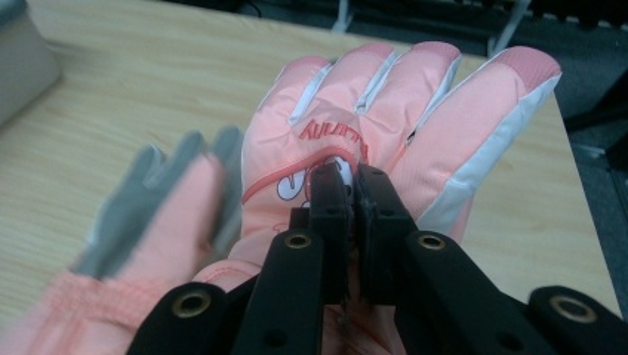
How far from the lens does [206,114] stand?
337 mm

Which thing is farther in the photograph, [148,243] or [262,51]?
[262,51]

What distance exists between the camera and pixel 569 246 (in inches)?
10.14

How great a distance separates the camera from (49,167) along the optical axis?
0.944ft

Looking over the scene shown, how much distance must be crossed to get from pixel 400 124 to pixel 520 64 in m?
0.05

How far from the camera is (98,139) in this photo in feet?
1.02

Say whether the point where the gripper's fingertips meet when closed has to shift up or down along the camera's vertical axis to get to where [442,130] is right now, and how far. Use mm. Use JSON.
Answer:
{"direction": "up", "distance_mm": 25}

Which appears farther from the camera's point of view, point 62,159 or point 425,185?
point 62,159

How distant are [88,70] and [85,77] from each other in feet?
0.04

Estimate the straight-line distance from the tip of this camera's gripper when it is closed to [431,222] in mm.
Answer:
37

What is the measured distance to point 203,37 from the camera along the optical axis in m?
0.43

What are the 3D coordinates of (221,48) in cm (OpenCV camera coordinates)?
(-11.9, -16.7, 41.6)

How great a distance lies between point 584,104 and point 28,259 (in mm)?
1750

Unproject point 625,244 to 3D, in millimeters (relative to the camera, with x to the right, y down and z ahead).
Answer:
(901, 196, 925)

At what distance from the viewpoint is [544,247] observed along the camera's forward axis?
0.840 ft

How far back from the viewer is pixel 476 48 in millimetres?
1550

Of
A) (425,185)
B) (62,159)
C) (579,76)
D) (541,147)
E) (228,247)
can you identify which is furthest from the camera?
(579,76)

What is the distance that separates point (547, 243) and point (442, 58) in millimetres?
196

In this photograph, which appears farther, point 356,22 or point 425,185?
point 356,22

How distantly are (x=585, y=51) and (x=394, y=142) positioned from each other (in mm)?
2026

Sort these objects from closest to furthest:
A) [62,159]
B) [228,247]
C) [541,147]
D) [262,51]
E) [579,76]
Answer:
[228,247]
[62,159]
[541,147]
[262,51]
[579,76]

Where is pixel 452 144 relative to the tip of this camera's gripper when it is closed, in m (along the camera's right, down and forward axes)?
(0.043, -0.019, 0.007)

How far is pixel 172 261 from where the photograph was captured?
19.4 cm

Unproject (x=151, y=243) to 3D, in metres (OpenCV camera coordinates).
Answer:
(-0.099, 0.041, 0.196)

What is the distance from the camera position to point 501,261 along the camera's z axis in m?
0.25

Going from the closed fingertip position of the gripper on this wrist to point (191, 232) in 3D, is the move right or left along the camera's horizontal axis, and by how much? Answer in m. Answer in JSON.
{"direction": "left", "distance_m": 0.087}

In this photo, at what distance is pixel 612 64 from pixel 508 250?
1.86 meters
